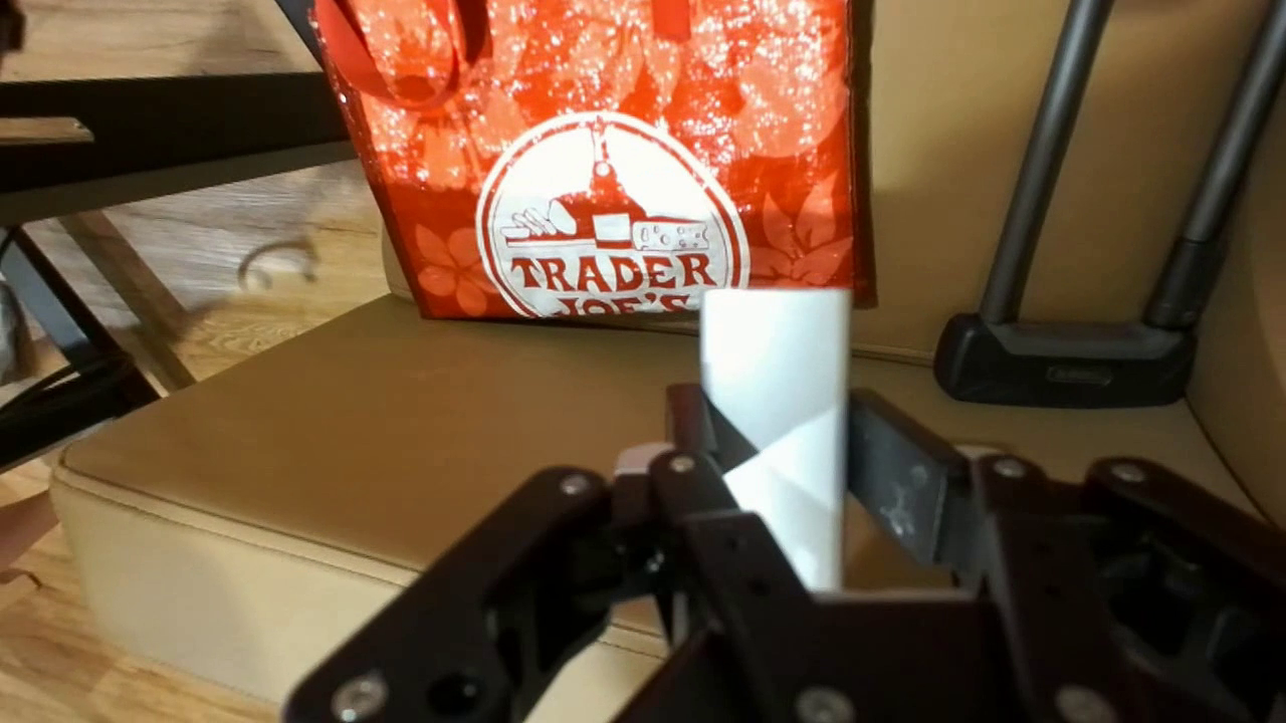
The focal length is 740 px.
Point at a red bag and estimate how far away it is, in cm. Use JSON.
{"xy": [609, 142], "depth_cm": 39.2}
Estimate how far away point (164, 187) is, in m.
0.586
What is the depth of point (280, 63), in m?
1.003
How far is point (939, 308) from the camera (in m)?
0.416
